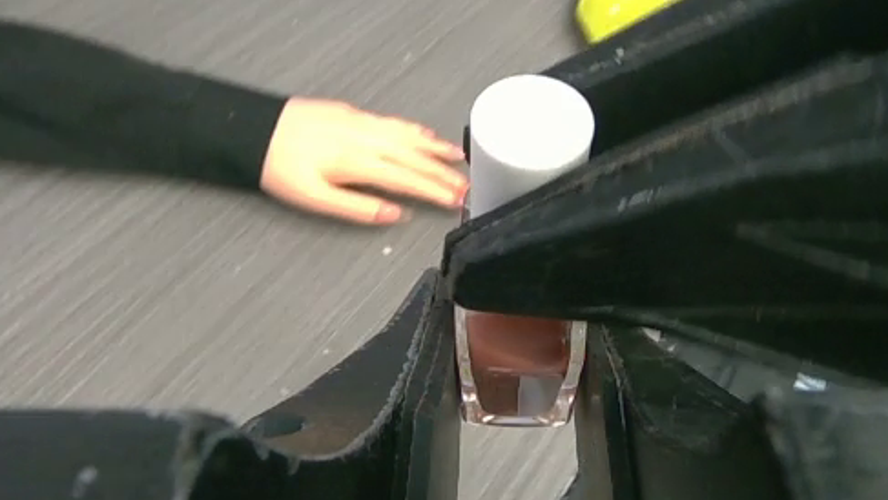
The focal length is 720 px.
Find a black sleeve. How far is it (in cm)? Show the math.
Pixel: (35, 95)
Edge pixels: (103, 168), (118, 52)
Size in the image = sqrt((118 - 103)**2 + (168 - 52)**2) = 117 px
True size ~ 7.3 cm
Depth = focal length * true size / size in the image = 720 * 7.3 / 117 = 44.9 cm
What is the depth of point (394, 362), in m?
0.097
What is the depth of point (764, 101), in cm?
7.9
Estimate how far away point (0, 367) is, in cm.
38.5
